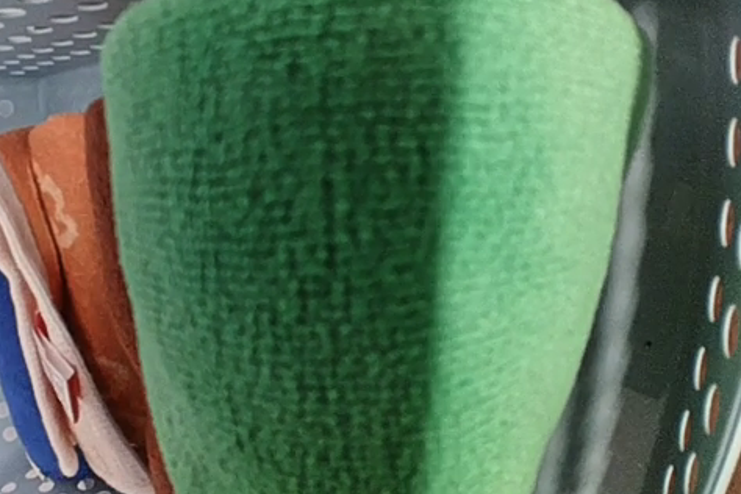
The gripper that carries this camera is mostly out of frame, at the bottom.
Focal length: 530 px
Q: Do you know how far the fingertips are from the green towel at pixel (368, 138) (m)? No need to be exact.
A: 0.08 meters
